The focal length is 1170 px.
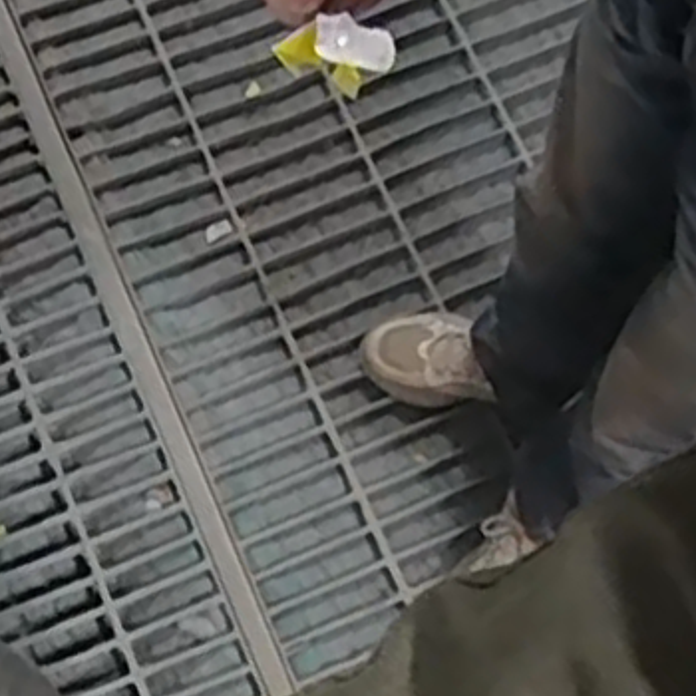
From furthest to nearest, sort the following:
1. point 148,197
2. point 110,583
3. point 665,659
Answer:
1. point 148,197
2. point 110,583
3. point 665,659

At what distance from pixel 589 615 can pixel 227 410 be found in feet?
3.662

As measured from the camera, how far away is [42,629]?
51.20 inches

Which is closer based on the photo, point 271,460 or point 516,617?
point 516,617

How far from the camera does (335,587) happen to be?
1.335 m

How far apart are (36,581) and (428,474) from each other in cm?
46.9

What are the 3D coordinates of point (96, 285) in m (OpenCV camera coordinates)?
(-0.305, -0.076, 1.407)

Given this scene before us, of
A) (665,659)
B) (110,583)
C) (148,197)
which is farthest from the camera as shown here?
(148,197)

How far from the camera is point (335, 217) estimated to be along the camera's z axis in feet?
4.834

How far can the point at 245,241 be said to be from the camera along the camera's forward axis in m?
1.445

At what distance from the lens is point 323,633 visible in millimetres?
1314

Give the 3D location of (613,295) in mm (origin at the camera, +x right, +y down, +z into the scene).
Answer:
(243, -48, 1104)

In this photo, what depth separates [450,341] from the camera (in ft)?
4.446

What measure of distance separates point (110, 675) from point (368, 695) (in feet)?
3.518

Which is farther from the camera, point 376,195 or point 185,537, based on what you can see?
point 376,195

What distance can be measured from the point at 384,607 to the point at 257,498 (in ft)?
0.628

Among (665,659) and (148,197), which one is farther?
(148,197)

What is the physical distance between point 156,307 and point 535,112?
552 mm

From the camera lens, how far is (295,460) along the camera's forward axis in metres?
1.370

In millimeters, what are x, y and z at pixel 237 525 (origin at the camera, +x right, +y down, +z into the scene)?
(-127, 205, 1339)

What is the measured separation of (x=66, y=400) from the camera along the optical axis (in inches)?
53.72

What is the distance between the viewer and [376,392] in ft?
4.589

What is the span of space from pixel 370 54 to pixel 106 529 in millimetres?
993
